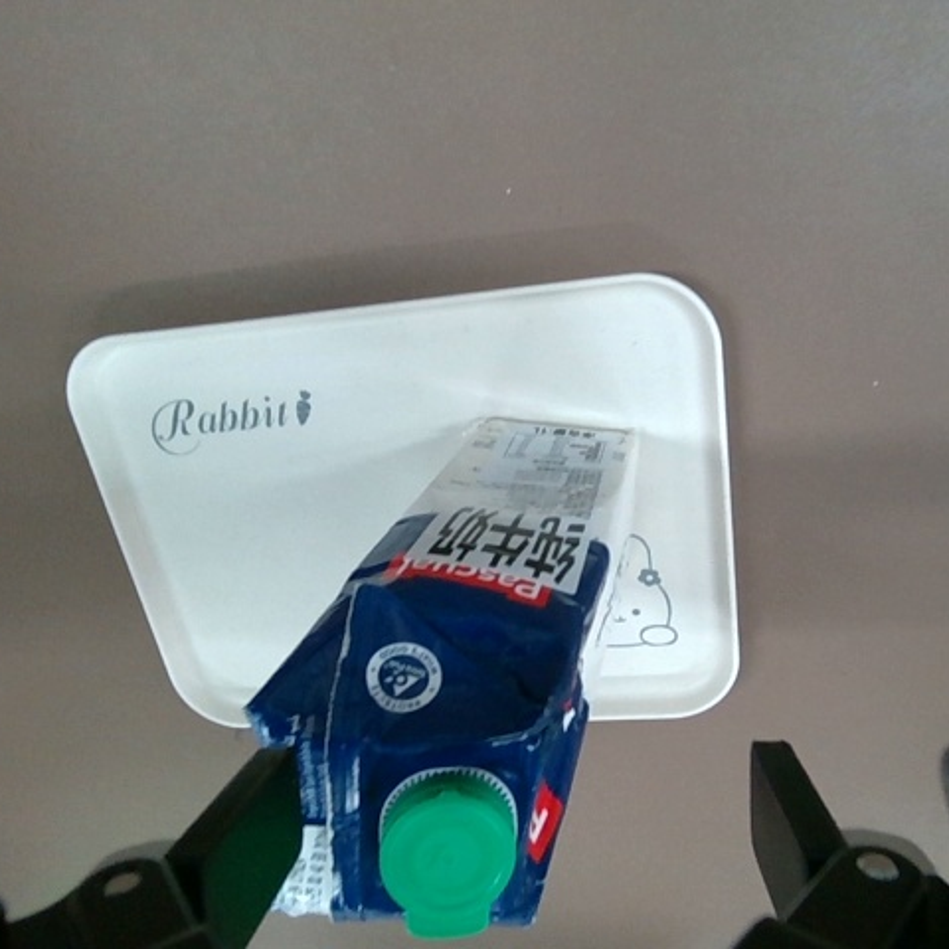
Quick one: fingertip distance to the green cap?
Distance is 1.3 in.
